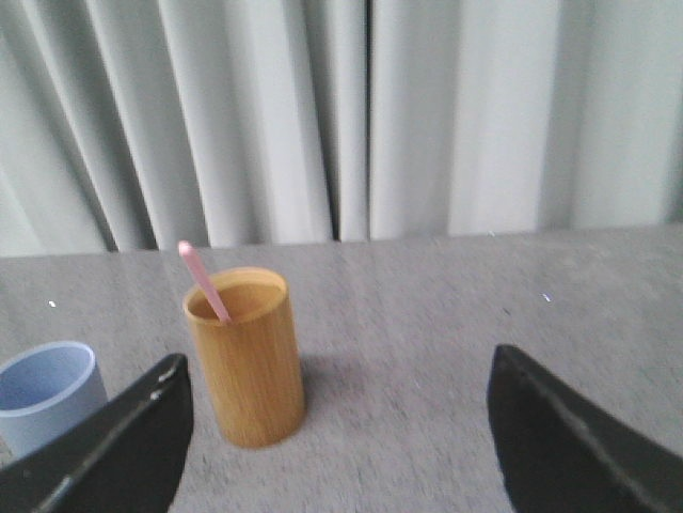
The gripper needs to line up with the blue cup near (50, 384); what side-to-side move does that take?
=> 9.4 inches to the left
How far must the end effector move forward until its tips are level with the blue cup near (50, 384)?
=> 10.5 inches
Is the bamboo holder near (248, 353) found on the right side of the jaws from the camera's view? (yes/no)
=> no
Distance the end effector must still advance to draw level with the bamboo holder near (248, 353)?
=> 9.9 inches
